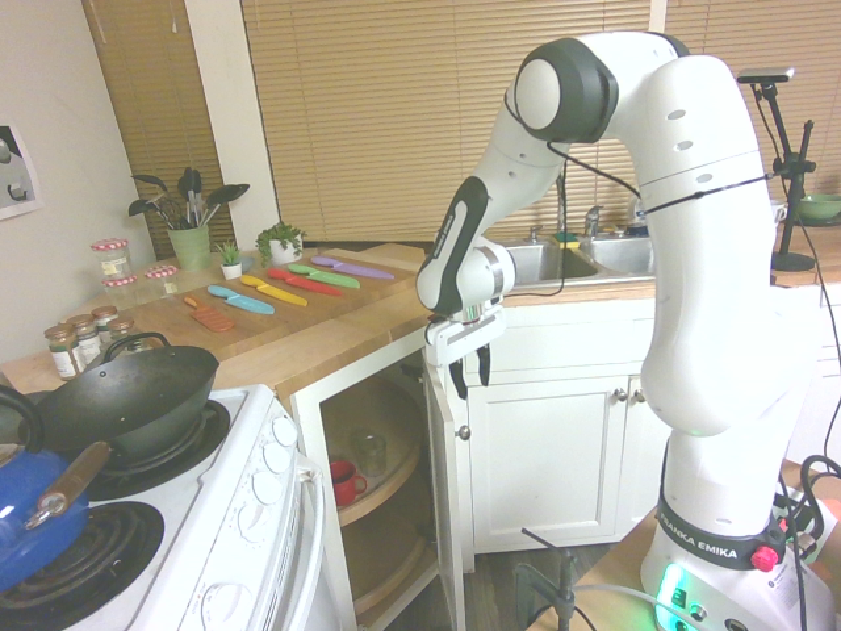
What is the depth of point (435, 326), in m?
0.988
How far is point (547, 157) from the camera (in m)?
0.686
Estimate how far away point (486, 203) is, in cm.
73.8
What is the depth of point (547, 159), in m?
0.689
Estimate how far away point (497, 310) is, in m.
1.069
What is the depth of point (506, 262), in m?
0.893
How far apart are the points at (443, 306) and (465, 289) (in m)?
0.046
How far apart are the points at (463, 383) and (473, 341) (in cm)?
8.9
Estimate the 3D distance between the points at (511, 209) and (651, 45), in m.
0.265
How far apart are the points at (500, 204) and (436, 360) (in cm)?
35.7
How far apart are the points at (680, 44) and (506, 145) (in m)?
0.221
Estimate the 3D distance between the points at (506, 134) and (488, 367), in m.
0.537
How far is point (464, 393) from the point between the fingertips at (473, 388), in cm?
3.9
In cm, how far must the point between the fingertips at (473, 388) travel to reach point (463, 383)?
5.0
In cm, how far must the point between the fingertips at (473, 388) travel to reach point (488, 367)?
5.4
